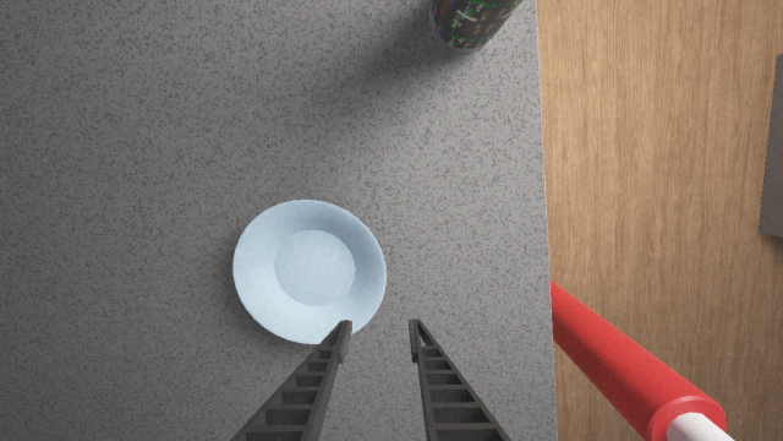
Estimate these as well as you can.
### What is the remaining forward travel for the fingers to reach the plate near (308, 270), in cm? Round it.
15 cm

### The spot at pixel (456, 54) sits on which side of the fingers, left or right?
Right

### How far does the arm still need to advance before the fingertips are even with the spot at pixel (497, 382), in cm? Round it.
16 cm

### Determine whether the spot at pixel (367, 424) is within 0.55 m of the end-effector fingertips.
Yes

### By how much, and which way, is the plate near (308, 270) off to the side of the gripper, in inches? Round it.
3 in left

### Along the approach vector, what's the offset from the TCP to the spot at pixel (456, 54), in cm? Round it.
14 cm

